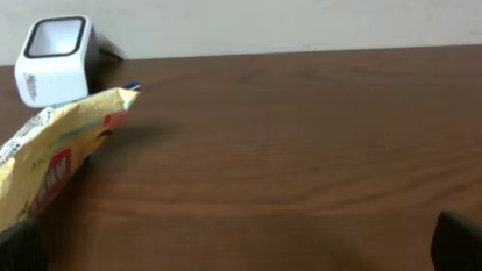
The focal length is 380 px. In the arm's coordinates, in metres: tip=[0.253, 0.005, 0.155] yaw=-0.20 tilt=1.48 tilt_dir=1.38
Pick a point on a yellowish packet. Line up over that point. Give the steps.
Yellowish packet: pixel (1, 191)
Going straight down, the gripper lands: below the picture
Error right in the picture: about -0.151 m
Error up in the picture: about 0.114 m
Picture right, in the arm's axes = (cos(yaw), sin(yaw)) = (cos(-0.20), sin(-0.20)) = (0.980, -0.199)
Picture up, in the arm's axes = (-sin(yaw), cos(yaw)) = (0.199, 0.980)
Move = error right * picture right + error up * picture up = -0.151 * (0.980, -0.199) + 0.114 * (0.199, 0.980) = (-0.125, 0.142) m
Target = tip + move = (0.253, 0.005) + (-0.125, 0.142) = (0.128, 0.147) m
Distance to move = sqrt((-0.125)^2 + 0.142^2) = 0.189 m
Lined up already (within 0.02 m)? 0.189 >= 0.02, so no
